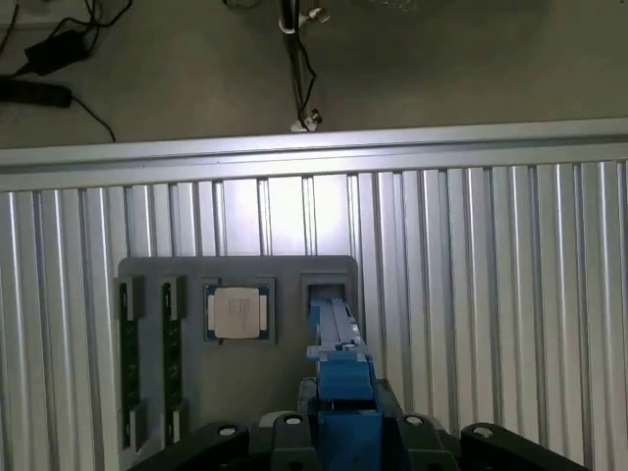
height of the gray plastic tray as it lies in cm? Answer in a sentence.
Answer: It stands 3.6 centimetres high.
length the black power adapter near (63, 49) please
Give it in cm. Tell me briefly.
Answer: About 18.4 centimetres.
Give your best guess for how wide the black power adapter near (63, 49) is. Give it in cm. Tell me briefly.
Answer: Somewhere near 9.3 centimetres.
